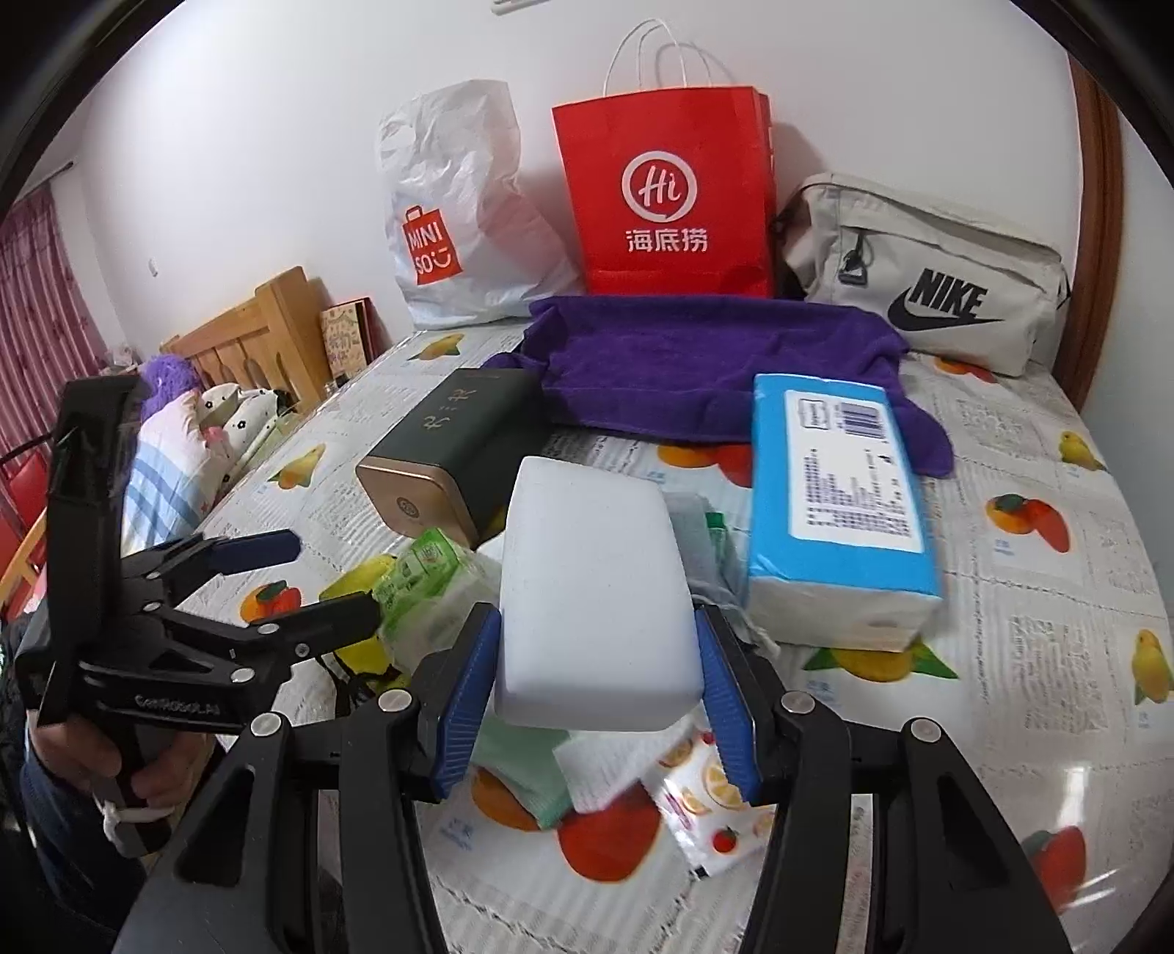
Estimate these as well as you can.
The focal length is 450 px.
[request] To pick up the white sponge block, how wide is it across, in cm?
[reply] About 5.1 centimeters across.
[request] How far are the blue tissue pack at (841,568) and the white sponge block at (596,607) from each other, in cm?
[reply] Somewhere around 11.0 centimeters.
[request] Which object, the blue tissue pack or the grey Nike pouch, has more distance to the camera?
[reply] That would be the grey Nike pouch.
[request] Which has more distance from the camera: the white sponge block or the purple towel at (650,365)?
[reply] I'd go with the purple towel.
